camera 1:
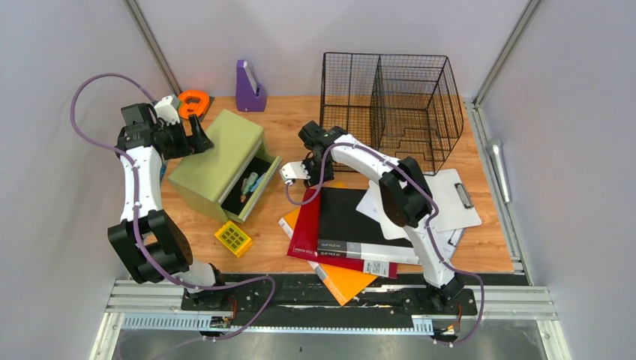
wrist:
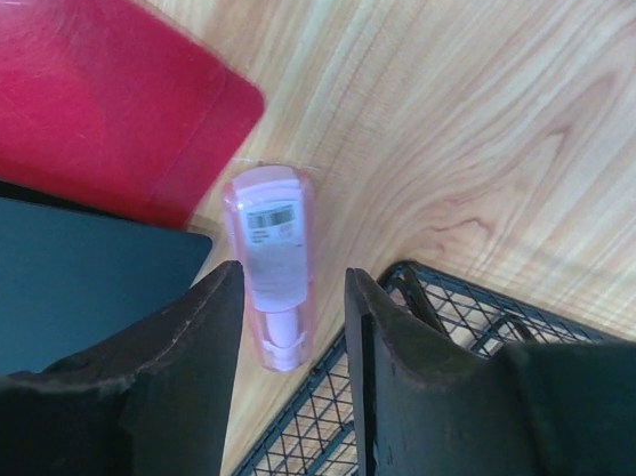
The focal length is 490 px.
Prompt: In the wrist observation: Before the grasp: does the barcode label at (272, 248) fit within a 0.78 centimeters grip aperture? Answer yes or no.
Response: no

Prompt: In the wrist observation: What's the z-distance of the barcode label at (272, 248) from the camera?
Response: about 14.9 centimeters

